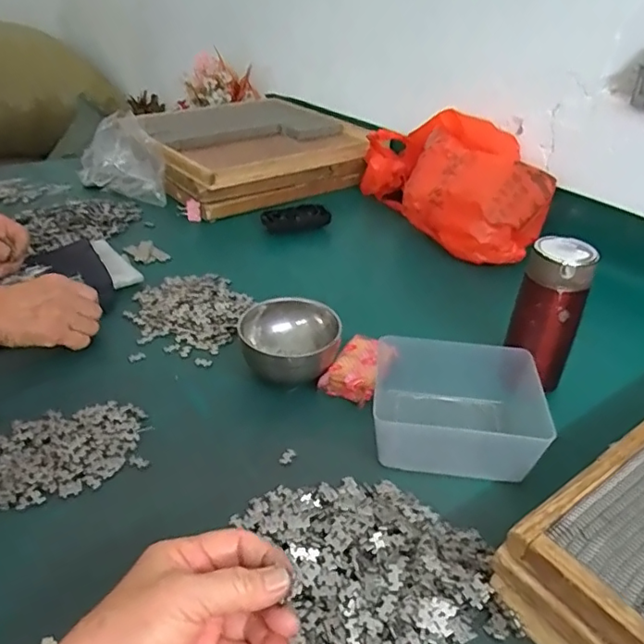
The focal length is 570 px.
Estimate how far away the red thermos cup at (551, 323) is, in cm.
58.1
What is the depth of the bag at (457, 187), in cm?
91.7
